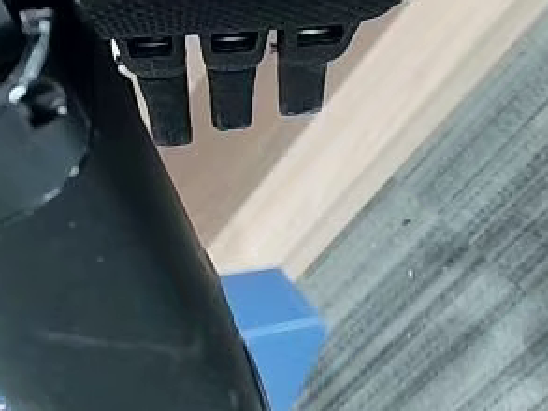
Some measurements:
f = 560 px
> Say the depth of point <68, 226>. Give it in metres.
About 0.077 metres
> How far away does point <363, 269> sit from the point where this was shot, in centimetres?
About 89.3 centimetres
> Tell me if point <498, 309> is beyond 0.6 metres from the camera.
Yes
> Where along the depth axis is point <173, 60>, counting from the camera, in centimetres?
About 11.3 centimetres
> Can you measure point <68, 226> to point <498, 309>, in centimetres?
About 76.2 centimetres
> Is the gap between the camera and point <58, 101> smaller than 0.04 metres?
No
